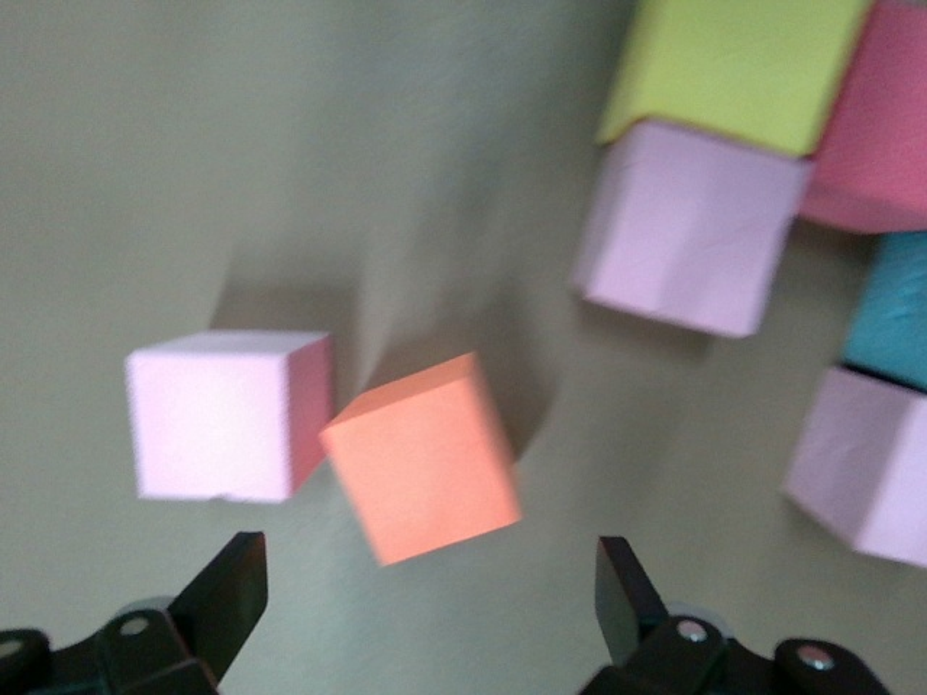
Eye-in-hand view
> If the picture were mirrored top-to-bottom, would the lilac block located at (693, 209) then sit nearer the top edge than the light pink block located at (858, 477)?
No.
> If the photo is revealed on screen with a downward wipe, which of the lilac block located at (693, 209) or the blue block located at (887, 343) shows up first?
The lilac block.
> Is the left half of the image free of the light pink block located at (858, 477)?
Yes.
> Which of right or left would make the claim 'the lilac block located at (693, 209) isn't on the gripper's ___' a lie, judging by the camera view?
Right.
